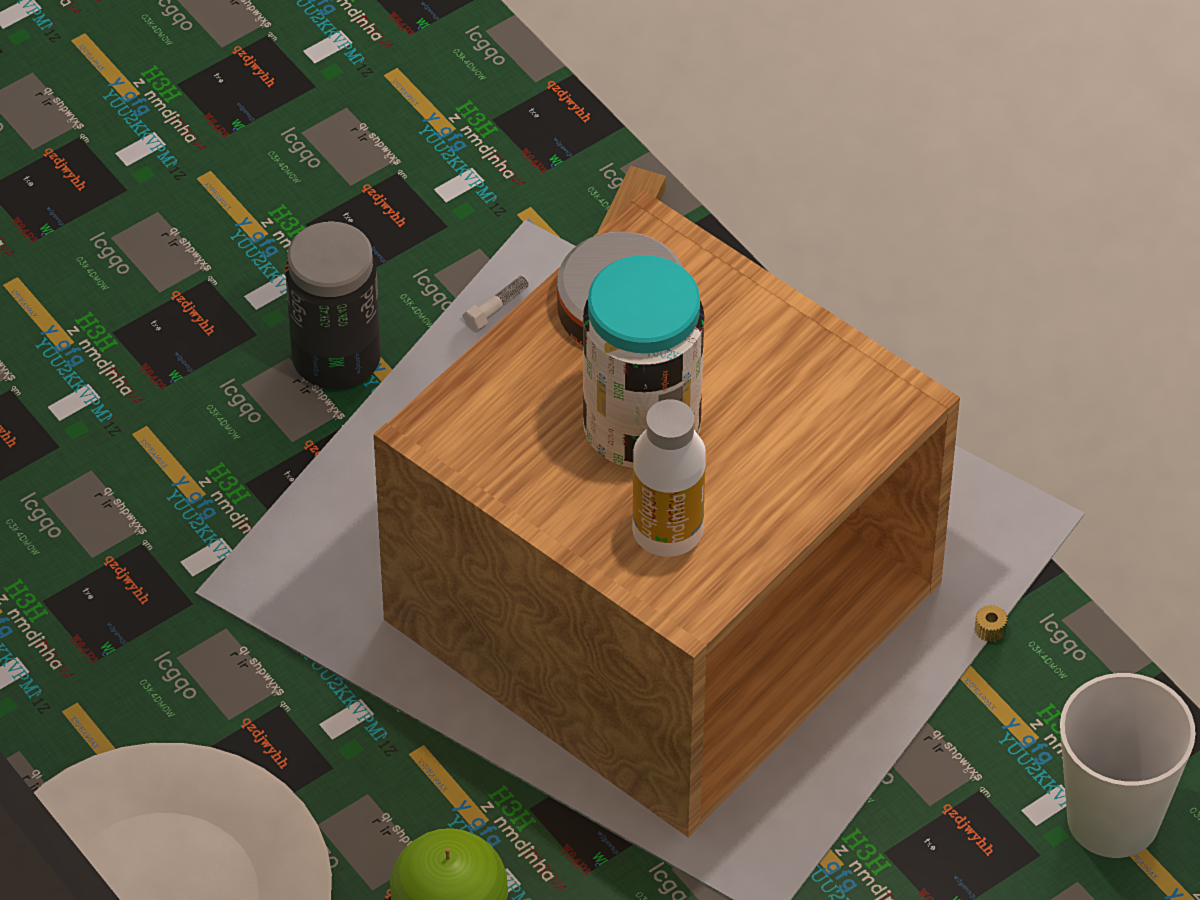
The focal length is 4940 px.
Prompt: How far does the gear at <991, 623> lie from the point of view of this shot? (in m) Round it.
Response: 3.4 meters.

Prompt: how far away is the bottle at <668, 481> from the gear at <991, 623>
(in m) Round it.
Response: 0.4 meters.

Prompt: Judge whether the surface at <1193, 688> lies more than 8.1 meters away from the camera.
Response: No.

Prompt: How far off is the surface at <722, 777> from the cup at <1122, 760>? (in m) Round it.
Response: 0.3 meters.

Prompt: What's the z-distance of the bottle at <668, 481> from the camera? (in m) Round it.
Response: 3.1 meters.

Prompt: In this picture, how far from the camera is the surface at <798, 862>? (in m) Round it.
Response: 3.3 meters.

